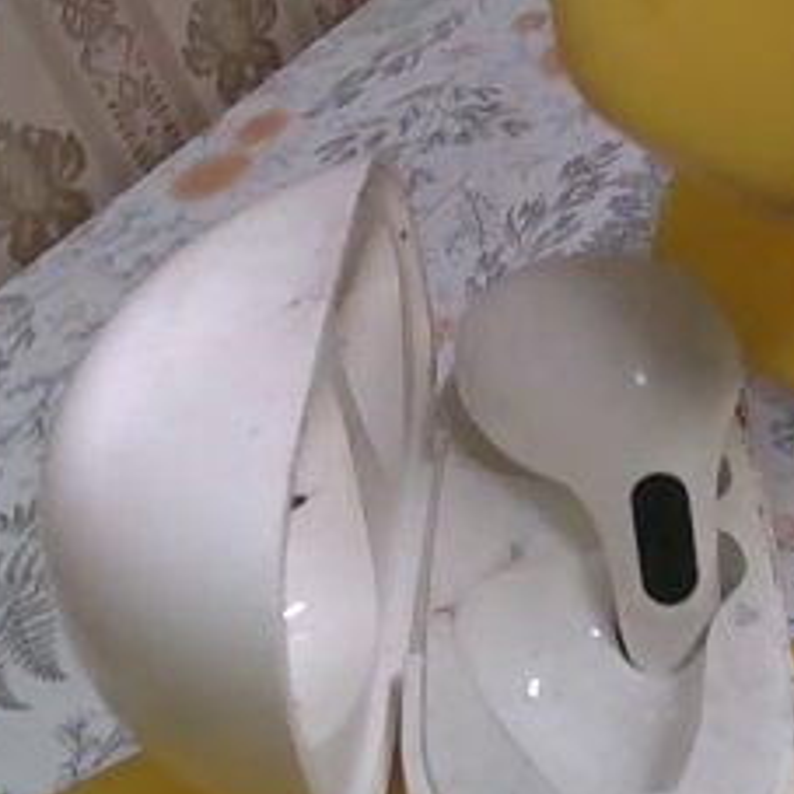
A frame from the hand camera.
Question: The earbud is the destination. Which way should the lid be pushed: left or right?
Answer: right

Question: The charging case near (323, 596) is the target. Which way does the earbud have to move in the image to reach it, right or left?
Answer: left

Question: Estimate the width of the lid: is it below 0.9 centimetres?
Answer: no

